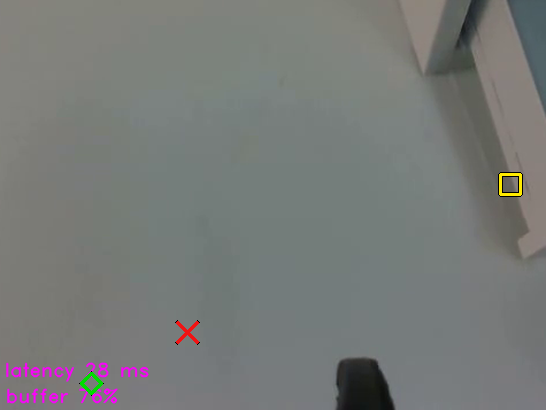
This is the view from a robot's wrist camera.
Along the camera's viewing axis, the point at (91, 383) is 38 centimeters out.
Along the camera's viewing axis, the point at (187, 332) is 39 centimeters out.
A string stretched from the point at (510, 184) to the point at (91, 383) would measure 26 centimeters.
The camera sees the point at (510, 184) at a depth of 42 centimeters.
